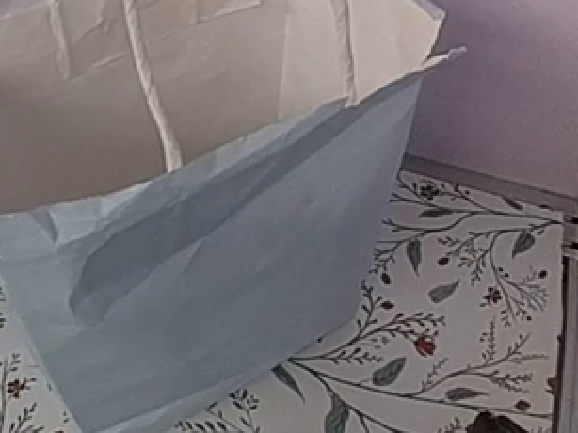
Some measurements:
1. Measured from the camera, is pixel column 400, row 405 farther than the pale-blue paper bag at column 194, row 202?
yes
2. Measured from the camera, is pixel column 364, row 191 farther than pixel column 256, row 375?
no
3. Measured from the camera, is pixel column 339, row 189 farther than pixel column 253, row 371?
no
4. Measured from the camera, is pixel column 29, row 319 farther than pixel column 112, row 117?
no
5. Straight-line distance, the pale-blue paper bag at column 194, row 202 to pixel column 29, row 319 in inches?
about 3.0 inches
